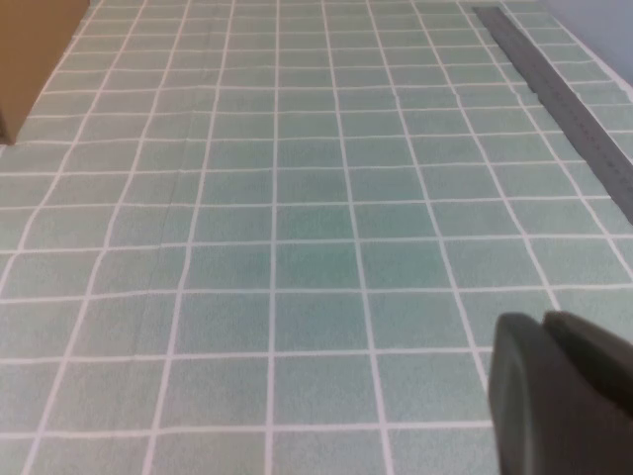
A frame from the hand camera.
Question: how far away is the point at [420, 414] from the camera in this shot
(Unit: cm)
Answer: 25.8 cm

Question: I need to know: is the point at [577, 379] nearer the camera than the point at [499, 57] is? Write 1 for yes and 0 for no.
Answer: 1

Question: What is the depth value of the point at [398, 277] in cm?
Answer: 32.4 cm

